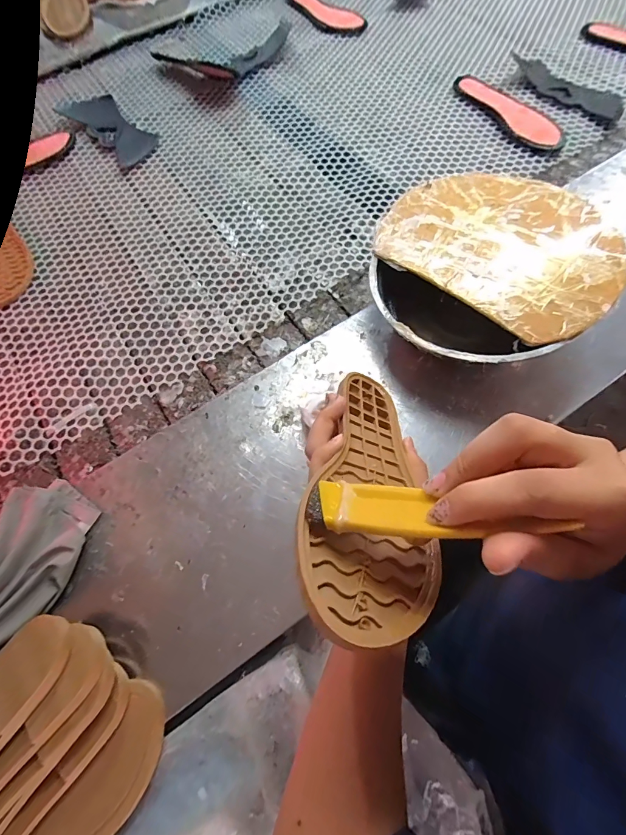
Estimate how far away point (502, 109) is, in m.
0.604
